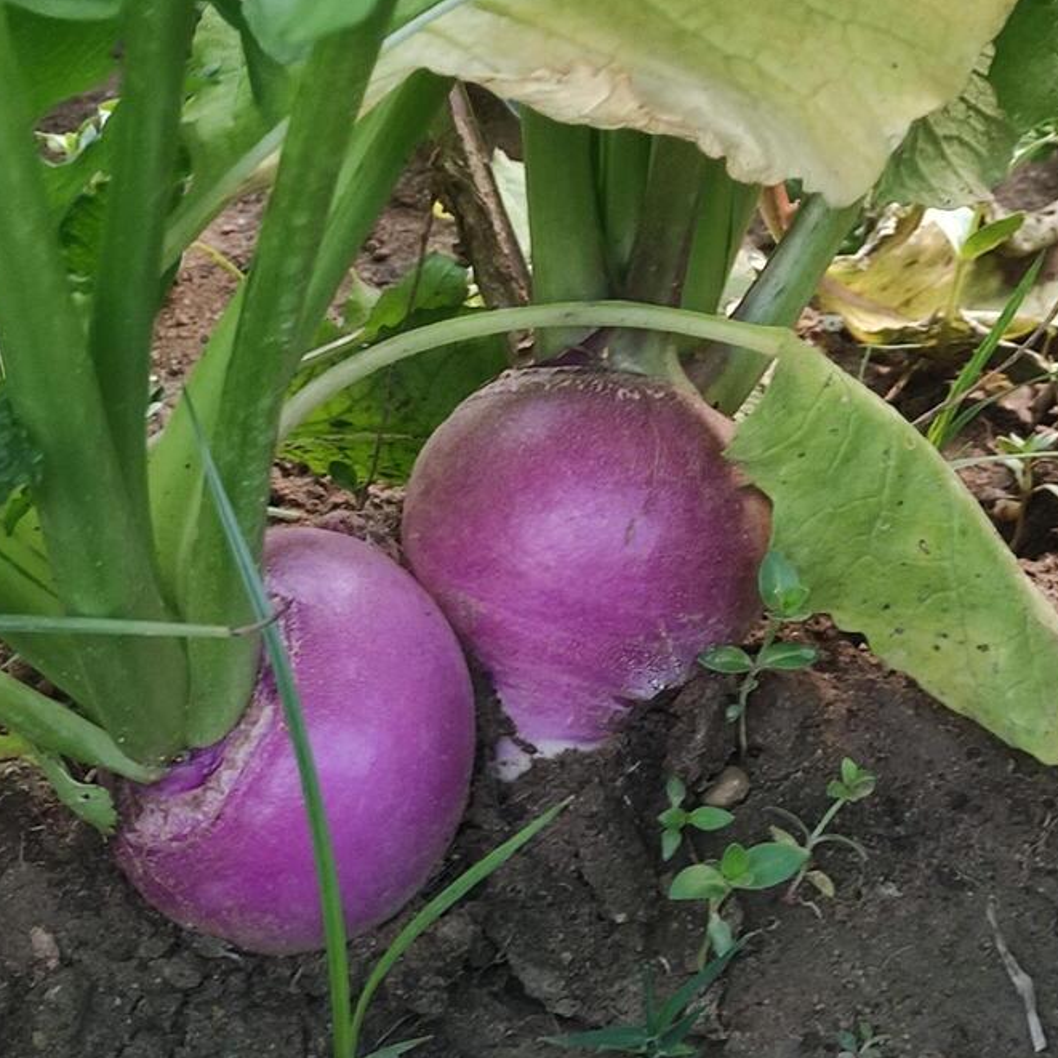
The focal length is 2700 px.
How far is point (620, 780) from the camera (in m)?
0.605
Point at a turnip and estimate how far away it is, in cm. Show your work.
Position in the image: (357, 751)
Edge pixels: (216, 933), (418, 583)
Span in the image = √((418 − 216)² + (933 − 583)²) = 404 px
True span ≈ 8.6 cm
Depth = focal length × true span ÷ span in the image = 2700 × 8.6 ÷ 404 = 57.5 cm
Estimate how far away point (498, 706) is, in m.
0.617
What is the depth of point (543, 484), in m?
0.605
